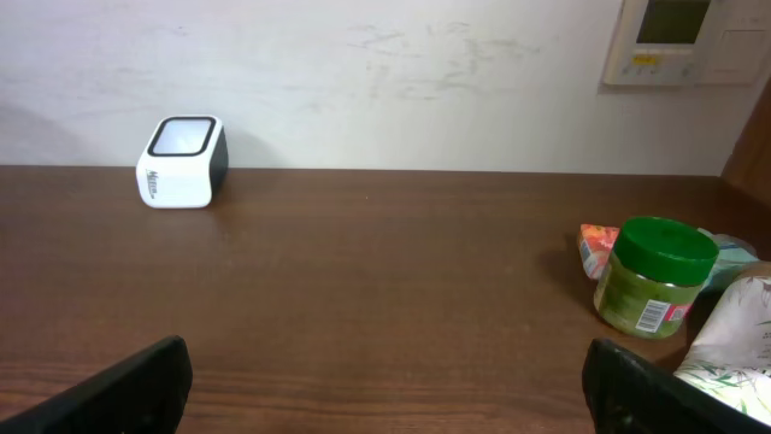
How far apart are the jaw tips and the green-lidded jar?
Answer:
approx. 28.2 centimeters
